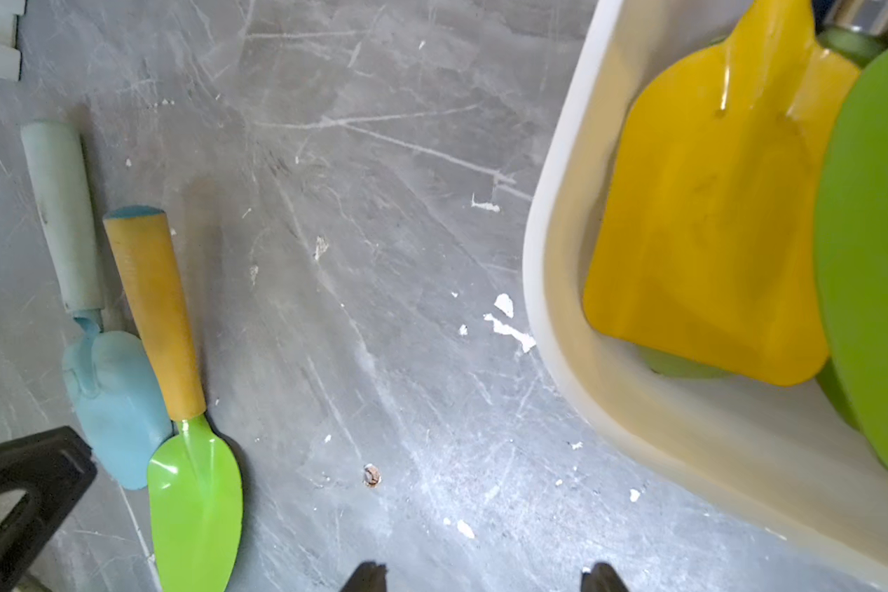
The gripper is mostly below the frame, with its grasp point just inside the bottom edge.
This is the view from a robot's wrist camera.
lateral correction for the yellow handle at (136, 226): left
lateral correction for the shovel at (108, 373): left
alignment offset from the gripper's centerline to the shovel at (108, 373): 20.7 centimeters left; 5.6 centimeters down
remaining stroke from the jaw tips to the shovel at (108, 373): 15.9 centimeters
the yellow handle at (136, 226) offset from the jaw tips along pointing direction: 15.2 centimeters
